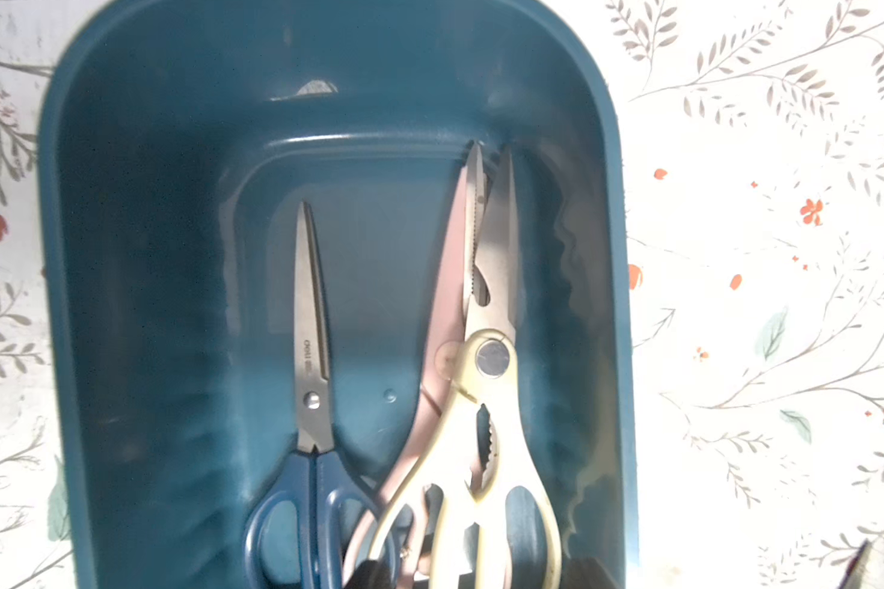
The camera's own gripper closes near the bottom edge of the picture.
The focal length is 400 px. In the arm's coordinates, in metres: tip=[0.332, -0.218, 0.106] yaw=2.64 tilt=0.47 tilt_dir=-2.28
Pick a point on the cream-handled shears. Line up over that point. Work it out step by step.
Cream-handled shears: at (488, 441)
Spot straight below the gripper: (455, 479)
Error right in the image ≈ 0.015 m
Error up in the image ≈ 0.013 m
Image right, in the arm's axes = (cos(yaw), sin(yaw)) = (cos(2.64), sin(2.64)) = (-0.877, 0.481)
Image up, in the arm's axes = (-sin(yaw), cos(yaw)) = (-0.481, -0.877)
Move = error right × image right + error up × image up = 0.015 × (-0.877, 0.481) + 0.013 × (-0.481, -0.877) = (-0.019, -0.004) m
New position = tip + move = (0.332, -0.218) + (-0.019, -0.004) = (0.313, -0.222) m
Length of the move = √((-0.019)² + (-0.004)²) = 0.019 m
Lined up to begin with (within 0.02 m)? 0.019 < 0.02, so yes
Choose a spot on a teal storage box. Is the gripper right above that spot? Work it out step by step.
Teal storage box: at (146, 302)
Spot straight below the gripper: (455, 479)
Error right in the image ≈ -0.105 m
Error up in the image ≈ 0.065 m
Image right, in the arm's axes = (cos(yaw), sin(yaw)) = (cos(2.64), sin(2.64)) = (-0.877, 0.481)
Image up, in the arm's axes = (-sin(yaw), cos(yaw)) = (-0.481, -0.877)
Move = error right × image right + error up × image up = -0.105 × (-0.877, 0.481) + 0.065 × (-0.481, -0.877) = (0.061, -0.108) m
New position = tip + move = (0.332, -0.218) + (0.061, -0.108) = (0.393, -0.326) m
Length of the move = √(0.061² + (-0.108)²) = 0.124 m
Lined up (within 0.02 m)? 0.124 ≥ 0.02, so no
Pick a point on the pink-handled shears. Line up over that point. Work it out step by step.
Pink-handled shears: at (445, 283)
Spot straight below the gripper: (455, 479)
Error right in the image ≈ -0.003 m
Error up in the image ≈ 0.077 m
Image right, in the arm's axes = (cos(yaw), sin(yaw)) = (cos(2.64), sin(2.64)) = (-0.877, 0.481)
Image up, in the arm's axes = (-sin(yaw), cos(yaw)) = (-0.481, -0.877)
Move = error right × image right + error up × image up = -0.003 × (-0.877, 0.481) + 0.077 × (-0.481, -0.877) = (-0.034, -0.069) m
New position = tip + move = (0.332, -0.218) + (-0.034, -0.069) = (0.298, -0.287) m
Length of the move = √((-0.034)² + (-0.069)²) = 0.077 m
Lined up to begin with (within 0.02 m)? 0.077 ≥ 0.02, so no
